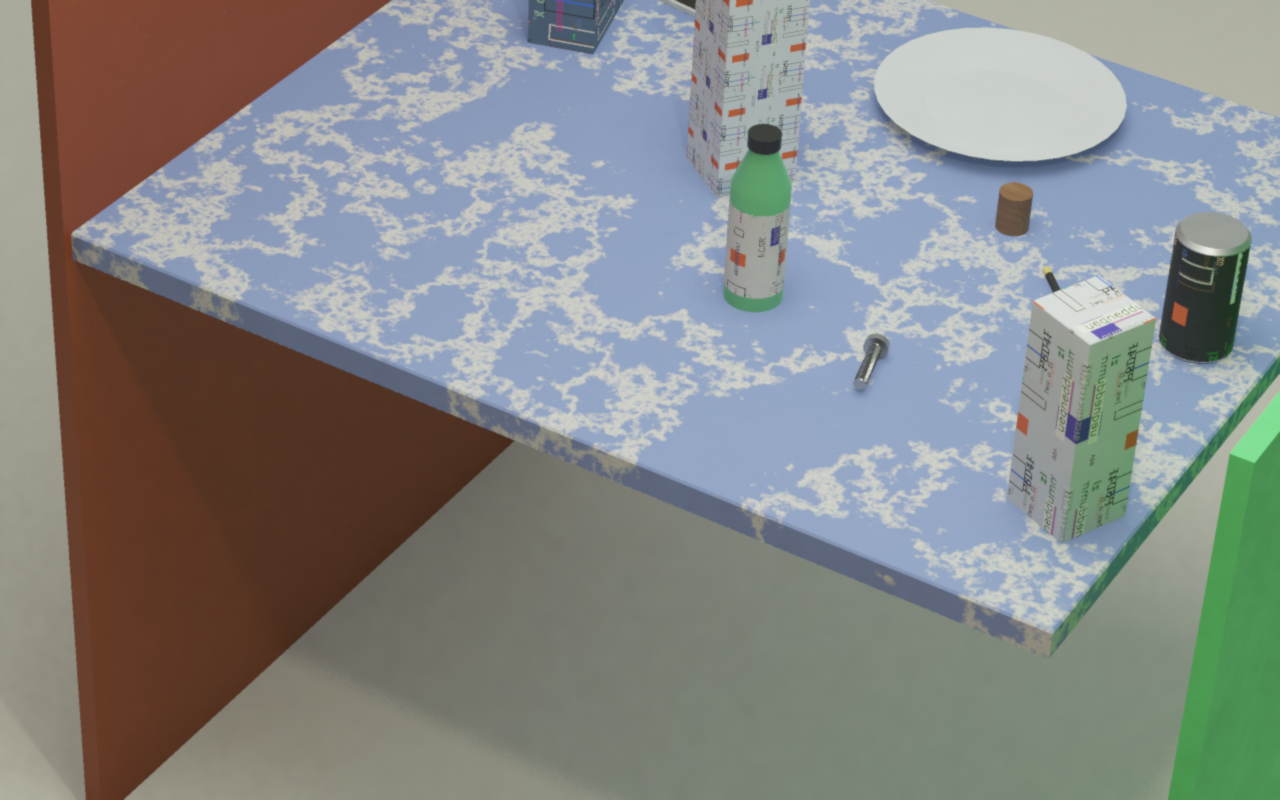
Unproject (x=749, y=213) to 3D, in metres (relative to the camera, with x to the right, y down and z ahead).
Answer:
(0.095, -0.163, 3.093)

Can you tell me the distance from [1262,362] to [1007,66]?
51.3 centimetres

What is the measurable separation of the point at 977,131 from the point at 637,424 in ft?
1.91

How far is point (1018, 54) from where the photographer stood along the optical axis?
3.51 metres

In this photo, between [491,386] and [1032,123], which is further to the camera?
[1032,123]

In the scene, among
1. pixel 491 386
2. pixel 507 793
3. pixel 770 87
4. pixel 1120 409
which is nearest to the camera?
pixel 1120 409

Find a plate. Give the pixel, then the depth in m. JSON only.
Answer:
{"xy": [1000, 94], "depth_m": 3.461}

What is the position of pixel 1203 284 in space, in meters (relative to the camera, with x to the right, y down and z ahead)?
(0.487, -0.100, 3.065)

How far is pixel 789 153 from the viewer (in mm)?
3302

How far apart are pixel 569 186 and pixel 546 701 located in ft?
2.37

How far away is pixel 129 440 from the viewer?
11.215ft

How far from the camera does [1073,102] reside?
3.45 meters

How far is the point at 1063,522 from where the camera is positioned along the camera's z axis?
2.89 m

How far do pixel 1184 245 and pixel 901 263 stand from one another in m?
0.29

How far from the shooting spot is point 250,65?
132.83 inches

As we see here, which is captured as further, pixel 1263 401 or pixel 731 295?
pixel 1263 401

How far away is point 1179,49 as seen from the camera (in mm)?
4958

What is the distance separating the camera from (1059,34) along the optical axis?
497.7 cm

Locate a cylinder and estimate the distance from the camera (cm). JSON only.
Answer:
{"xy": [1014, 209], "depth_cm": 325.1}
